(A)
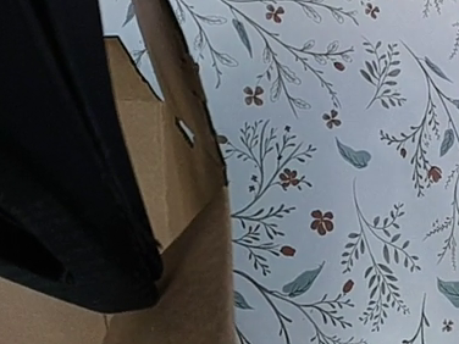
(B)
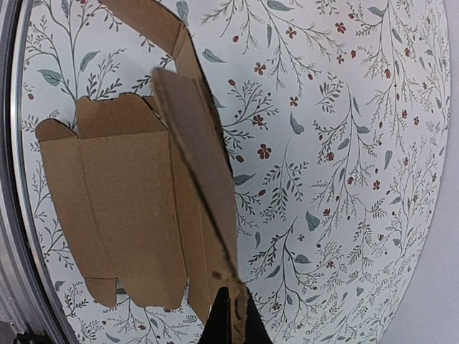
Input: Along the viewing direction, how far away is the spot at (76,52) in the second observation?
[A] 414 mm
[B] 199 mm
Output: B
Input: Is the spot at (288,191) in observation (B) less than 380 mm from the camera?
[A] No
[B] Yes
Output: B
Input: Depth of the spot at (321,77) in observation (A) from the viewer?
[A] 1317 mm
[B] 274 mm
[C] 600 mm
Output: B
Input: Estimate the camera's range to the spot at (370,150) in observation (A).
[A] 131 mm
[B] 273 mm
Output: B
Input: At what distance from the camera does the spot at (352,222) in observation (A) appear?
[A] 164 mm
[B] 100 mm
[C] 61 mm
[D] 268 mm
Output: D
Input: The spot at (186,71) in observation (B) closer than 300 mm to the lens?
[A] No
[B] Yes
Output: B
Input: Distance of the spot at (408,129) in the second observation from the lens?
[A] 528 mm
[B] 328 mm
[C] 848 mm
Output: B
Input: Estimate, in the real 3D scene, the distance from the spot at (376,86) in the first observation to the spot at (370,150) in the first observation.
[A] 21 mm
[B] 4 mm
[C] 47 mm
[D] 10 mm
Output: C
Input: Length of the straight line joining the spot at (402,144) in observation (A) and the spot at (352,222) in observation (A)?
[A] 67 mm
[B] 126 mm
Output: A
